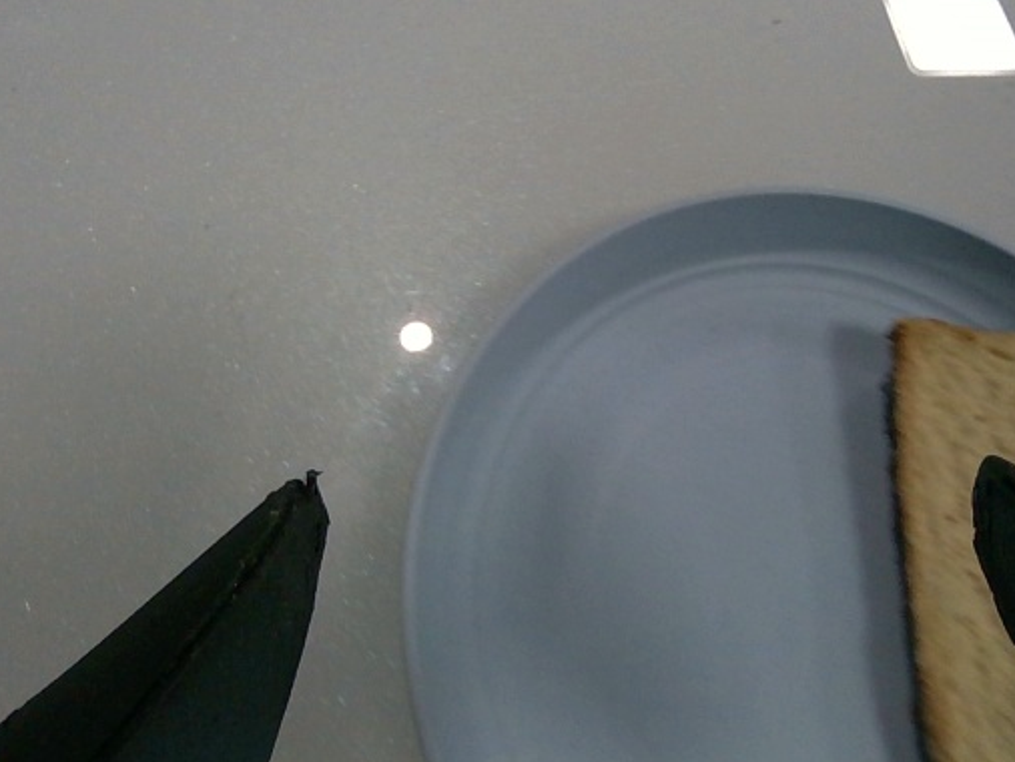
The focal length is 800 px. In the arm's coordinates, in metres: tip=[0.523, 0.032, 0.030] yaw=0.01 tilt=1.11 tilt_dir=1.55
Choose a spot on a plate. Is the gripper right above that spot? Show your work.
Plate: pixel (674, 488)
Where the gripper would land: (557, 626)
Error right in the picture ≈ 0.030 m
Error up in the picture ≈ 0.035 m
Picture right, in the arm's axes = (cos(yaw), sin(yaw)) = (cos(0.01), sin(0.01)) = (1.000, 0.010)
Picture up, in the arm's axes = (-sin(yaw), cos(yaw)) = (-0.010, 1.000)
Move = error right * picture right + error up * picture up = 0.030 * (1.000, 0.010) + 0.035 * (-0.010, 1.000) = (0.030, 0.035) m
New position = tip + move = (0.523, 0.032) + (0.030, 0.035) = (0.553, 0.067) m
Length of the move = sqrt(0.030^2 + 0.035^2) = 0.046 m
Lined up (within 0.02 m)? 0.046 >= 0.02, so no
